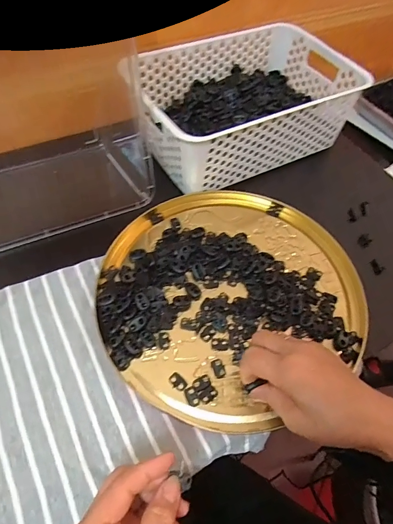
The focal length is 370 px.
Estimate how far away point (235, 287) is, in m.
0.414
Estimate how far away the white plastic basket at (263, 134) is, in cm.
53.9
